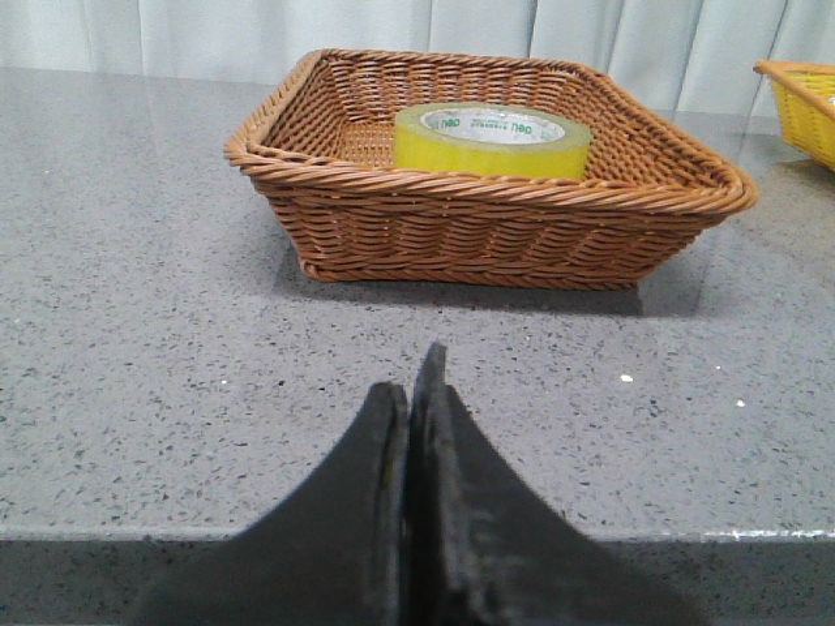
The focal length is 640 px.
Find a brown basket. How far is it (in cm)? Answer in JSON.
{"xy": [483, 223], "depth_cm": 27.9}
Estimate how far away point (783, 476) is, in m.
0.213
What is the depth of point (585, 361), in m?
0.267
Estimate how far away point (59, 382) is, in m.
0.233
